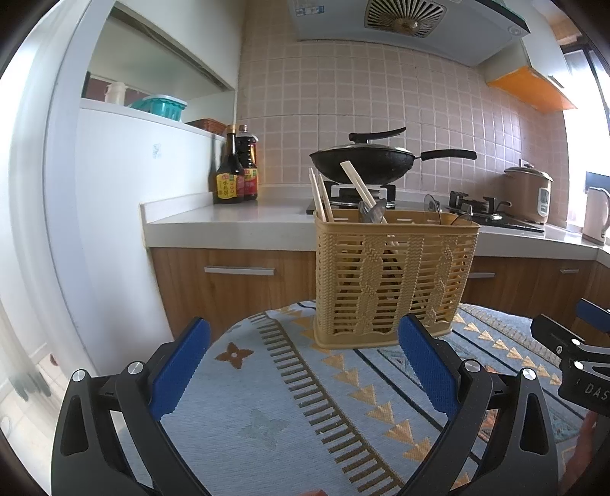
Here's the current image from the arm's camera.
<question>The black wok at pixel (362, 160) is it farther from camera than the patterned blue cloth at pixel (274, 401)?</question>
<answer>Yes</answer>
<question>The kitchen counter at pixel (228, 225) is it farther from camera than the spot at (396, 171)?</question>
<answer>No</answer>
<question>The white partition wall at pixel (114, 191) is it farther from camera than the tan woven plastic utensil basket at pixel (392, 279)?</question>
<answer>Yes</answer>
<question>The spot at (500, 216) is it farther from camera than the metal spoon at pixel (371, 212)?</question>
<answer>Yes</answer>
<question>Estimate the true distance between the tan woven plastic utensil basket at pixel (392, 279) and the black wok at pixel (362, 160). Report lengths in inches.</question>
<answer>My estimate is 15.9 inches.</answer>
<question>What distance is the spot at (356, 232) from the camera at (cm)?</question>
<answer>Its depth is about 20.1 centimeters.</answer>
